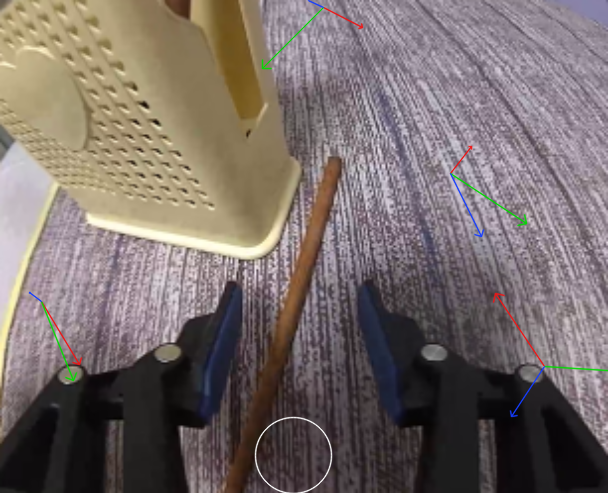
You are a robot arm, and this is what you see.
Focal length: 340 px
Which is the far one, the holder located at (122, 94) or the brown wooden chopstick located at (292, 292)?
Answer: the brown wooden chopstick
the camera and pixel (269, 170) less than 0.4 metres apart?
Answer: yes
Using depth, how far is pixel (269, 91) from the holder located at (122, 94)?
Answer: approx. 0.065 metres
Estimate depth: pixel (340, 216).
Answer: approx. 0.158 metres
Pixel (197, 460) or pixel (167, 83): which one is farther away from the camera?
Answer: pixel (197, 460)
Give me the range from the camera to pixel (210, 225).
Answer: approx. 0.140 metres
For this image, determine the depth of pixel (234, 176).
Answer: approx. 0.116 metres
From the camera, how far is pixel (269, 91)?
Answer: approx. 0.126 metres
